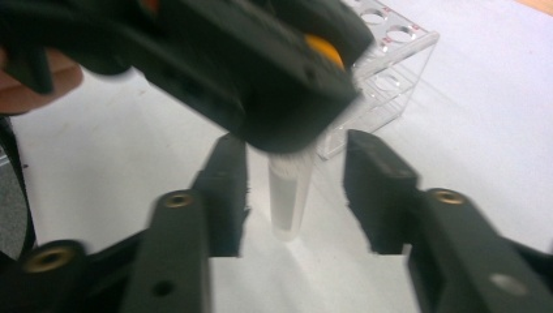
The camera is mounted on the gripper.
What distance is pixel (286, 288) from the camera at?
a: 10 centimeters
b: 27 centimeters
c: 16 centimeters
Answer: c: 16 centimeters
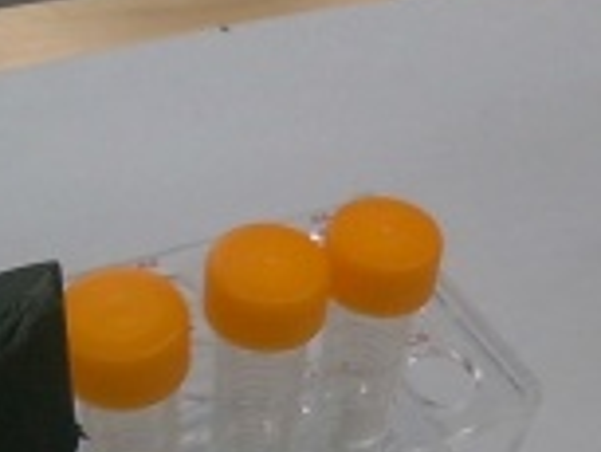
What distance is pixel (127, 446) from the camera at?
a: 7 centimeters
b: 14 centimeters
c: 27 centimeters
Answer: b: 14 centimeters
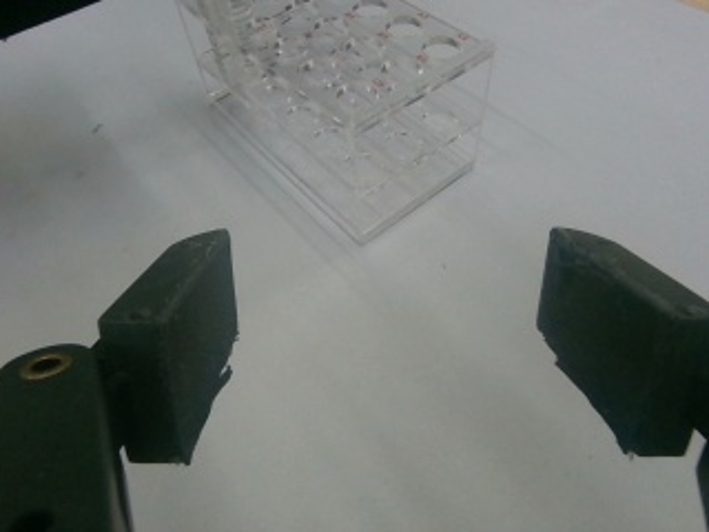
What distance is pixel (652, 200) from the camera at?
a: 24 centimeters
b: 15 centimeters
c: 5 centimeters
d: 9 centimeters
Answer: a: 24 centimeters
